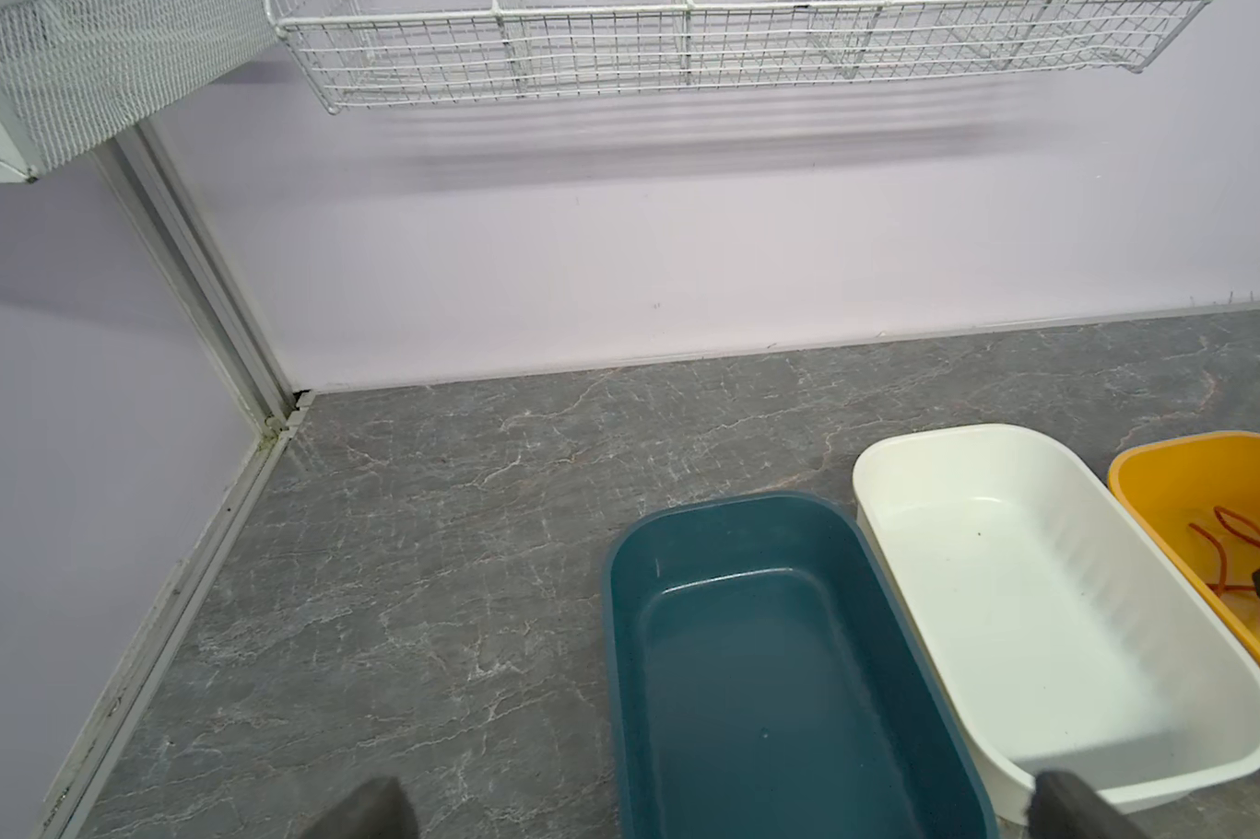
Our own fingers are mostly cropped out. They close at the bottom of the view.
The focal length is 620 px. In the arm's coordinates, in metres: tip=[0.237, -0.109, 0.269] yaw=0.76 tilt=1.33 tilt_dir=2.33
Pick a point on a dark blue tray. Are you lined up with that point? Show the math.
Dark blue tray: pixel (809, 833)
Spot straight below the gripper: below the picture
Gap right in the picture ≈ 0.056 m
Gap up in the picture ≈ 0.093 m
Picture right, in the arm's axes = (cos(yaw), sin(yaw)) = (cos(0.76), sin(0.76)) = (0.725, 0.689)
Picture up, in the arm's axes = (-sin(yaw), cos(yaw)) = (-0.689, 0.725)
Move = gap right * picture right + gap up * picture up = 0.056 * (0.725, 0.689) + 0.093 * (-0.689, 0.725) = (-0.023, 0.106) m
Goal = tip + move = (0.237, -0.109) + (-0.023, 0.106) = (0.214, -0.003) m
Length of the move = sqrt((-0.023)^2 + 0.106^2) = 0.108 m
Lined up (within 0.02 m)? 0.108 >= 0.02, so no
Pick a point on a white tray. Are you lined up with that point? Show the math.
White tray: pixel (1092, 668)
Spot straight below the gripper: below the picture
Gap right in the picture ≈ 0.247 m
Gap up in the picture ≈ 0.180 m
Picture right, in the arm's axes = (cos(yaw), sin(yaw)) = (cos(0.76), sin(0.76)) = (0.725, 0.689)
Picture up, in the arm's axes = (-sin(yaw), cos(yaw)) = (-0.689, 0.725)
Move = gap right * picture right + gap up * picture up = 0.247 * (0.725, 0.689) + 0.180 * (-0.689, 0.725) = (0.055, 0.301) m
Goal = tip + move = (0.237, -0.109) + (0.055, 0.301) = (0.292, 0.192) m
Length of the move = sqrt(0.055^2 + 0.301^2) = 0.306 m
Lined up (within 0.02 m)? 0.306 >= 0.02, so no
